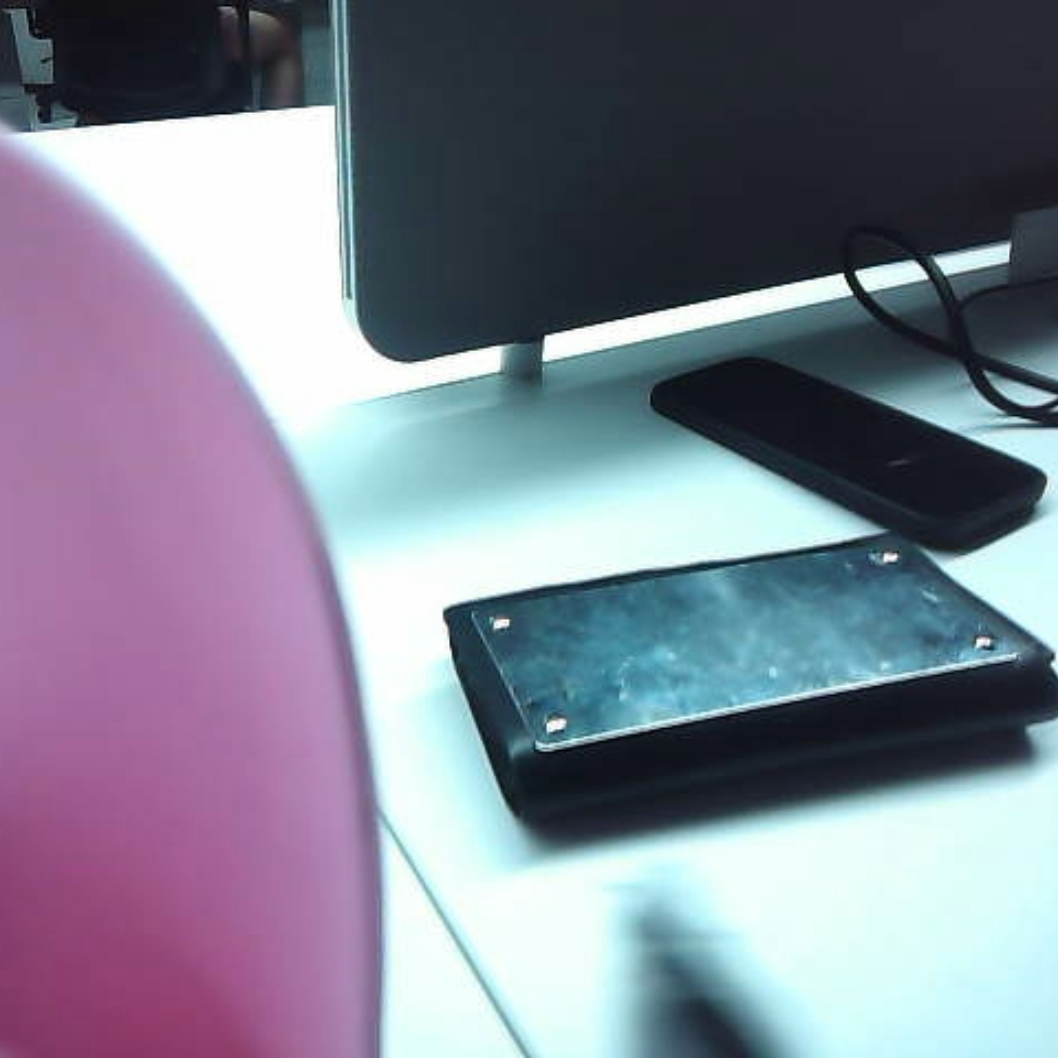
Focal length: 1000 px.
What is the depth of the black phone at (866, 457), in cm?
45.1
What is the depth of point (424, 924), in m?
0.258
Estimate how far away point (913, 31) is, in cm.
53.5
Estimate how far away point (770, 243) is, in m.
0.567
